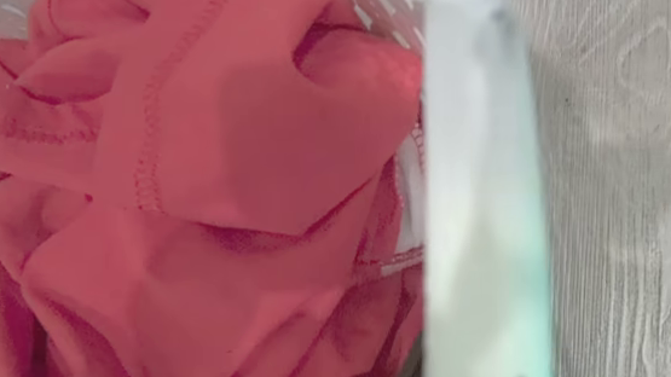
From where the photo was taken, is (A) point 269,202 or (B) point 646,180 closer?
(A) point 269,202

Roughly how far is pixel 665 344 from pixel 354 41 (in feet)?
0.762

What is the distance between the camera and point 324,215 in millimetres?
150

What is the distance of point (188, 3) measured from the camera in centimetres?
13.9

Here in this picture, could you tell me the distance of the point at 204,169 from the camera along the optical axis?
0.447 ft

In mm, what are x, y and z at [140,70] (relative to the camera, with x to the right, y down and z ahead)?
(-39, -24, 137)

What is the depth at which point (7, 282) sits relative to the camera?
7.20 inches

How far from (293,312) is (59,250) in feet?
0.195

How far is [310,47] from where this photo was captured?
0.469 ft

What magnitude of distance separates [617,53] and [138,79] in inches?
9.85

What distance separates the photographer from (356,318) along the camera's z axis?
0.169 metres

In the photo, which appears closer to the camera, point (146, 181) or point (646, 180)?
point (146, 181)

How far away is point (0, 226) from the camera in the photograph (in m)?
0.179

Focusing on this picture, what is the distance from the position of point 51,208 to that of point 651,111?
10.40 inches

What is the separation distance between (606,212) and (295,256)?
20.3 centimetres

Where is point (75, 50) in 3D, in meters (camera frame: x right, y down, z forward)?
(-0.061, -0.033, 0.162)

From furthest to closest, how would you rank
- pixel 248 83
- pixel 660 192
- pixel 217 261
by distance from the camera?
1. pixel 660 192
2. pixel 217 261
3. pixel 248 83

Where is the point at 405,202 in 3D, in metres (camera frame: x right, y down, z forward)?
(0.019, 0.004, 0.163)

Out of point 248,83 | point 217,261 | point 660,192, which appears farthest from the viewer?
point 660,192

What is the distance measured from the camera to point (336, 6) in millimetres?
144

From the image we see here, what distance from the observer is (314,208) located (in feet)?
0.474
